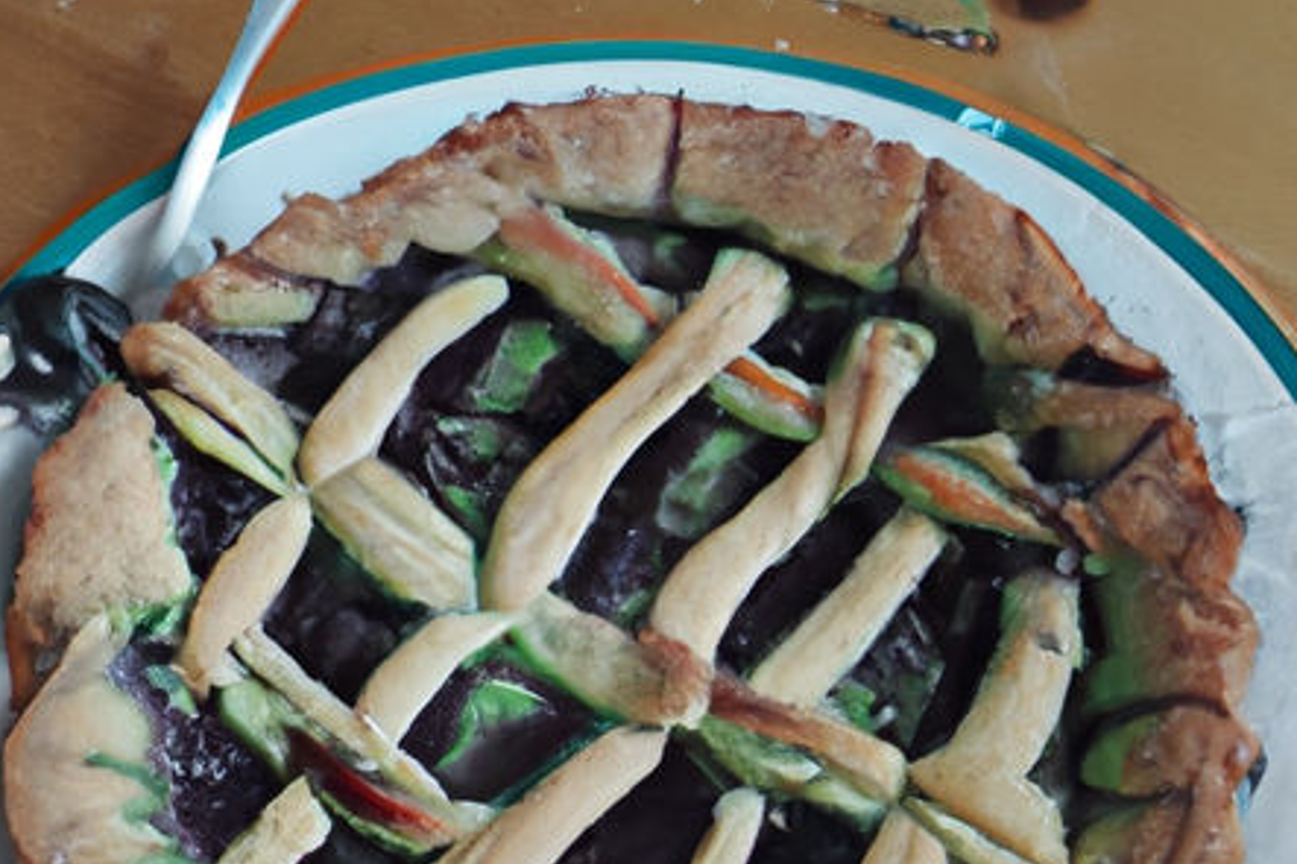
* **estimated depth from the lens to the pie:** 43.2 centimetres
